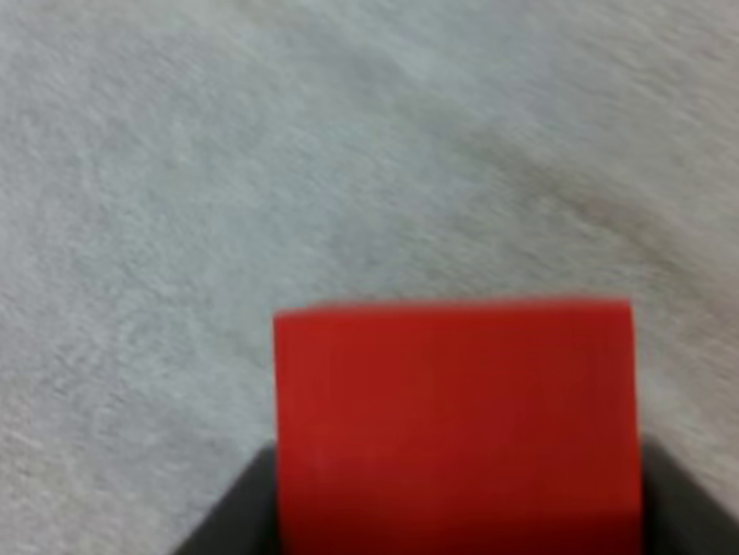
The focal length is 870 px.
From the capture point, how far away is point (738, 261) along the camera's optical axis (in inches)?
12.44

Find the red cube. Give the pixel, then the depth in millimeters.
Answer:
[457, 443], 105 millimeters

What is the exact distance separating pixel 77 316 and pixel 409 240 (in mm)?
127

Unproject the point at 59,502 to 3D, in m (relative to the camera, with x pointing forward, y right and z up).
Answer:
(0.324, -0.112, -0.082)

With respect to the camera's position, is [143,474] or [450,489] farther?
[143,474]

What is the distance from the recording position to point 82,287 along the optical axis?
0.334 metres

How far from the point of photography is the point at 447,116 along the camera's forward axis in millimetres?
332

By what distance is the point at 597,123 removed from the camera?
32.7 cm

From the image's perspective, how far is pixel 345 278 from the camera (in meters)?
0.327

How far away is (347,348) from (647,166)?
24.5cm

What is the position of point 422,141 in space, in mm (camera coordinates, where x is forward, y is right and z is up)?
(331, 20, 51)

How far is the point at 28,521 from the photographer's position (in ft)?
1.063

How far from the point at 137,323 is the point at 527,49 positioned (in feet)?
0.586

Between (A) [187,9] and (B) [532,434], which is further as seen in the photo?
(A) [187,9]

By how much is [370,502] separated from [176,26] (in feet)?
0.927

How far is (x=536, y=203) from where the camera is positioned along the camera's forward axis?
325 mm

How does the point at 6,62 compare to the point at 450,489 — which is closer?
the point at 450,489

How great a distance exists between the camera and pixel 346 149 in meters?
0.333
